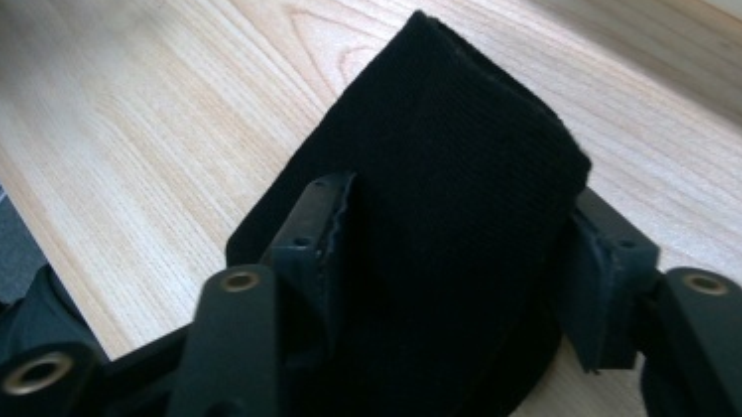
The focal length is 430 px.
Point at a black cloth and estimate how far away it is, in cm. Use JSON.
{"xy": [467, 159], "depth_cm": 8.0}
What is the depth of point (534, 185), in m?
0.076
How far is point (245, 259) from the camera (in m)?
0.112
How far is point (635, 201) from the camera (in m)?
0.110
